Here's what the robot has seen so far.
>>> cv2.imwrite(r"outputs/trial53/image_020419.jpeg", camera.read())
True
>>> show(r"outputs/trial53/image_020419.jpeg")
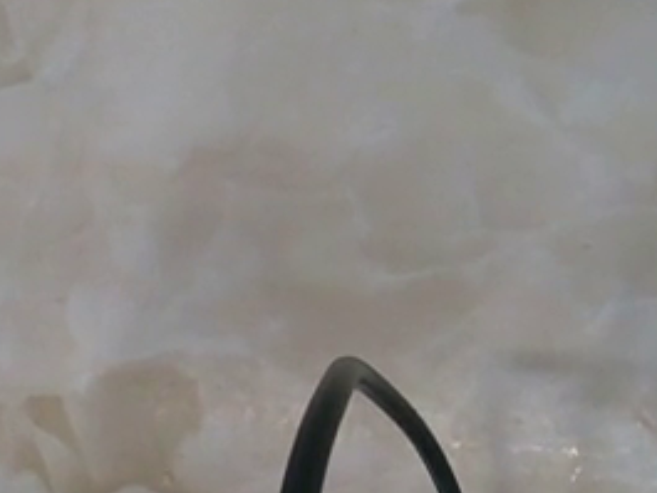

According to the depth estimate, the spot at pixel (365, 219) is 17.0 centimetres from the camera.
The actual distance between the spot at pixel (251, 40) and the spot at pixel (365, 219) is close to 4.0 centimetres.
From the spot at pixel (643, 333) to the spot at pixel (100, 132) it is 10.7 centimetres.
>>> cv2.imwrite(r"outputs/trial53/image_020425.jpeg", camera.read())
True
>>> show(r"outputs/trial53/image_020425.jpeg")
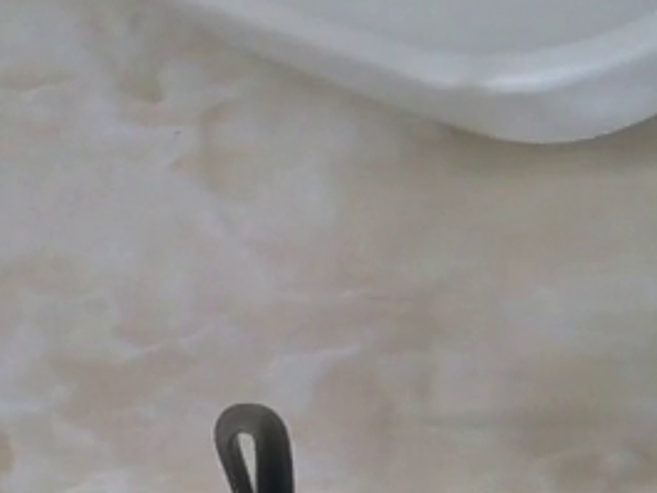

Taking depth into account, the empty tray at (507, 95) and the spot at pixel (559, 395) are 7.4 centimetres apart.
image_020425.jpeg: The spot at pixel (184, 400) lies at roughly 22.3 centimetres from the camera.
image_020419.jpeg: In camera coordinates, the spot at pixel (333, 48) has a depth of 17.6 centimetres.
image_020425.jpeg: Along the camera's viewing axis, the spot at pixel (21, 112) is 25.6 centimetres out.
